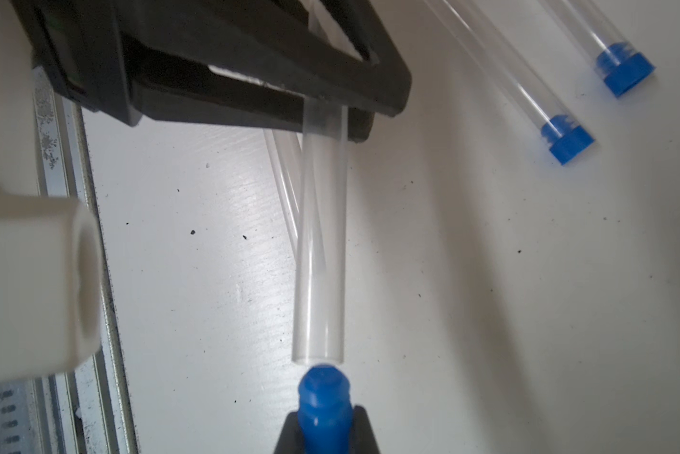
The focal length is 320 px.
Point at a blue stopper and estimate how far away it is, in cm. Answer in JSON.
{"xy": [326, 412], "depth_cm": 8.2}
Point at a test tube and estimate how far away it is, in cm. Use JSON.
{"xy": [623, 66], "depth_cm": 15.0}
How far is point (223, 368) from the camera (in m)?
0.210
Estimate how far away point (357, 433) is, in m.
0.083
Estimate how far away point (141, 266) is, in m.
0.230
